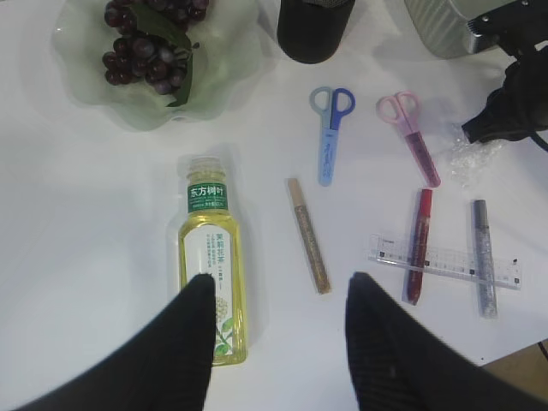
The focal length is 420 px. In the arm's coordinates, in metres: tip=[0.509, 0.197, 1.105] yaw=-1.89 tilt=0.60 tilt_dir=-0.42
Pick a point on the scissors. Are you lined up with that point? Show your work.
Scissors: pixel (331, 116)
Going straight down, the gripper lands at: (254, 293)
Error right in the image: about 0.086 m
Error up in the image: about 0.204 m
Image right, in the arm's axes = (cos(yaw), sin(yaw)) = (cos(-1.89), sin(-1.89)) = (-0.314, -0.949)
Image up, in the arm's axes = (-sin(yaw), cos(yaw)) = (0.949, -0.314)
Move = error right * image right + error up * image up = 0.086 * (-0.314, -0.949) + 0.204 * (0.949, -0.314) = (0.167, -0.146) m
Goal = tip + move = (0.509, 0.197) + (0.167, -0.146) = (0.676, 0.051) m
Length of the move = sqrt(0.167^2 + (-0.146)^2) = 0.222 m
Lined up (within 0.02 m)? 0.222 >= 0.02, so no
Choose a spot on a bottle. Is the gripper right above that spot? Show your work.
Bottle: pixel (210, 248)
Going straight down, the gripper lands at: (254, 293)
Error right in the image: about -0.044 m
Error up in the image: about 0.041 m
Image right, in the arm's axes = (cos(yaw), sin(yaw)) = (cos(-1.89), sin(-1.89)) = (-0.314, -0.949)
Image up, in the arm's axes = (-sin(yaw), cos(yaw)) = (0.949, -0.314)
Move = error right * image right + error up * image up = -0.044 * (-0.314, -0.949) + 0.041 * (0.949, -0.314) = (0.053, 0.029) m
Goal = tip + move = (0.509, 0.197) + (0.053, 0.029) = (0.562, 0.226) m
Length of the move = sqrt(0.053^2 + 0.029^2) = 0.060 m
Lined up (within 0.02 m)? 0.060 >= 0.02, so no
